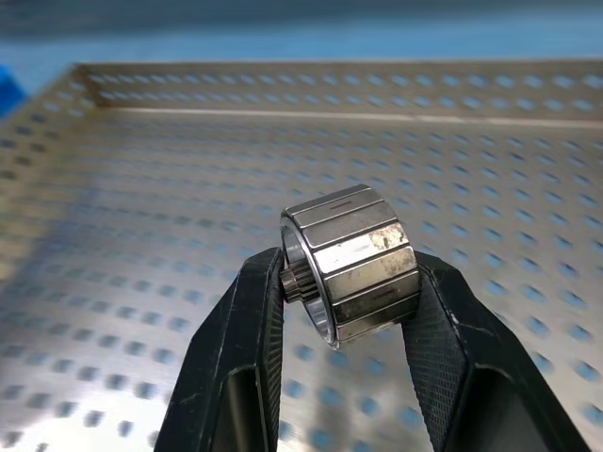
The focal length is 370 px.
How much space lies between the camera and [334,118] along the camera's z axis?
0.814 ft

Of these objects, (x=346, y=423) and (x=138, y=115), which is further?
(x=138, y=115)

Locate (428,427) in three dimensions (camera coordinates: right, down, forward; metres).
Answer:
(0.027, 0.040, 0.075)

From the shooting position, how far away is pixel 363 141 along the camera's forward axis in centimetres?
22.9

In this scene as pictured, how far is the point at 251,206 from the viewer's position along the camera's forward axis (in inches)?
8.15

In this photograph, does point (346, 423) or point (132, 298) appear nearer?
point (346, 423)

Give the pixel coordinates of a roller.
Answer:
[351, 258]

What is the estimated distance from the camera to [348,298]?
7.9 centimetres

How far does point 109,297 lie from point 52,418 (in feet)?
0.180

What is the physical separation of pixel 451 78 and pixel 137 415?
0.762ft

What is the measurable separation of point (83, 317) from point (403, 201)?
16.9 cm

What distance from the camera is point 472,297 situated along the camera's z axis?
72mm

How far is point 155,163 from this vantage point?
0.808 feet

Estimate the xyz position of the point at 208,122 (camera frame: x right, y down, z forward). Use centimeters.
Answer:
(-6.3, -7.8, 26.8)

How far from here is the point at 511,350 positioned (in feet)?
0.197

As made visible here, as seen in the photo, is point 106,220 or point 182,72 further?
point 182,72

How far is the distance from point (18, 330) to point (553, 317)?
0.237m

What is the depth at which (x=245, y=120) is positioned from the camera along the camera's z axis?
26.2 centimetres
